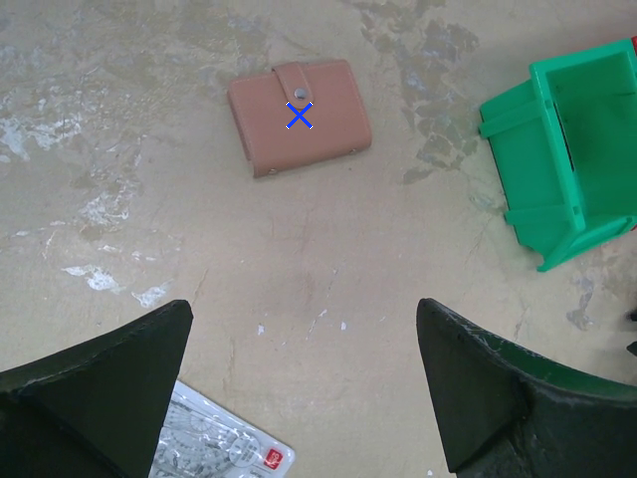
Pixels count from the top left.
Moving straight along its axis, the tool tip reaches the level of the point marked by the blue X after 19.8 cm.
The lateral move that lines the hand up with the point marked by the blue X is 1.0 cm to the left.
